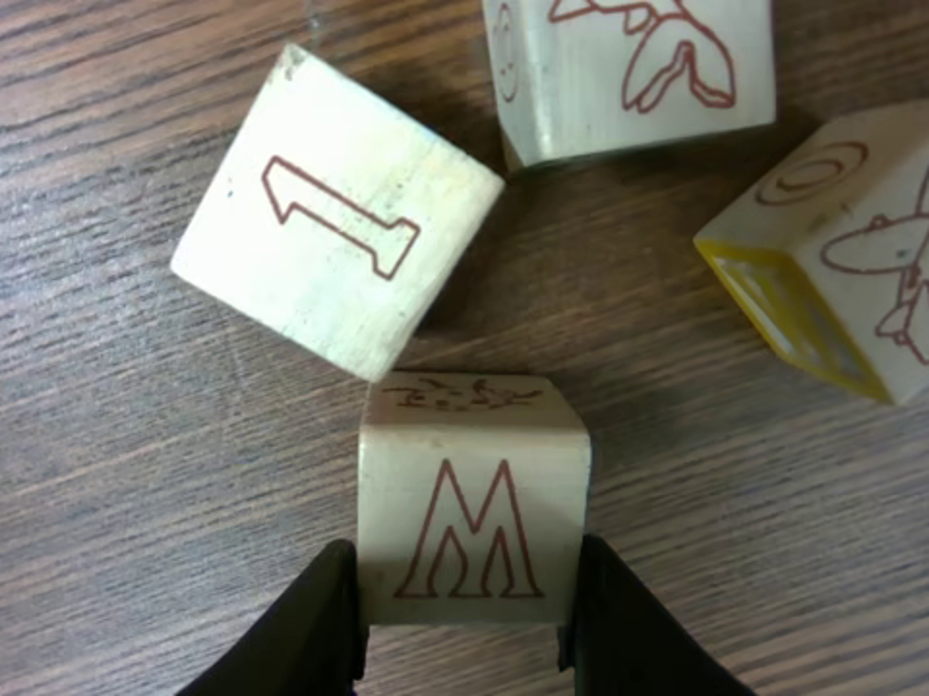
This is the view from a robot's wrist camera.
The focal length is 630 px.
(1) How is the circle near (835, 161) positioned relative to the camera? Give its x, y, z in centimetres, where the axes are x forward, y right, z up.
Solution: (8.9, 5.2, 2.7)
